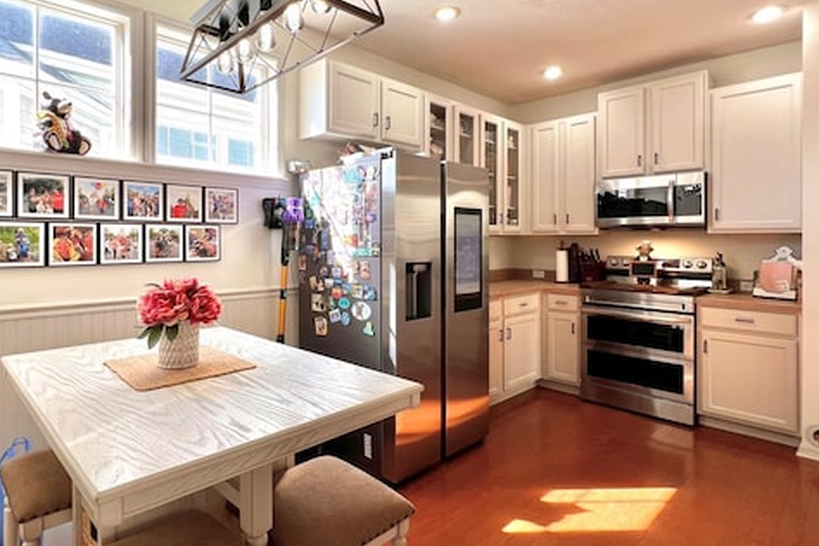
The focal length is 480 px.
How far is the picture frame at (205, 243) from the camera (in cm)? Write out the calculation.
Edge pixels: (203, 224), (203, 261)
Actual span ~ 21.0 cm
Span in the image = 261 - 224 = 37 px
Depth = focal length * actual span / span in the image = 480 * 21.0 / 37 = 272.4 cm
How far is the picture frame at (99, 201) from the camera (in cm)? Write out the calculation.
Edge pixels: (73, 198), (120, 198)
Actual span ~ 22.8 cm
Span in the image = 120 - 73 = 47 px
Depth = focal length * actual span / span in the image = 480 * 22.8 / 47 = 232.9 cm
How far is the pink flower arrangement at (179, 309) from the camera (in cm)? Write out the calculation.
Edge pixels: (136, 311), (222, 311)
Actual span ~ 27.3 cm
Span in the image = 222 - 136 = 86 px
Depth = focal length * actual span / span in the image = 480 * 27.3 / 86 = 152.4 cm
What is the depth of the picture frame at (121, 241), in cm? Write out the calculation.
Edge pixels: (99, 243), (143, 243)
Actual span ~ 22.4 cm
Span in the image = 143 - 99 = 44 px
Depth = focal length * actual span / span in the image = 480 * 22.4 / 44 = 244.4 cm
